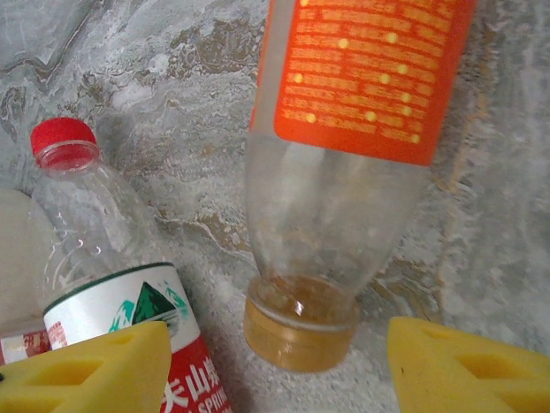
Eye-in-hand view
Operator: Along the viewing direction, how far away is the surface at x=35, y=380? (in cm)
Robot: 6.4cm.
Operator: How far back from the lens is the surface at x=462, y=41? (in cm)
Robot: 8.9cm.
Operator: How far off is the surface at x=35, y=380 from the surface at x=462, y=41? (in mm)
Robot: 123mm.
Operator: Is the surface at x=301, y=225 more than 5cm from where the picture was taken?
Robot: Yes.
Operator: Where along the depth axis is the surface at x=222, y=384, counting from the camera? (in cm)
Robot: 18.1cm.
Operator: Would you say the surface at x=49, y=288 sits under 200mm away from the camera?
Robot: Yes.
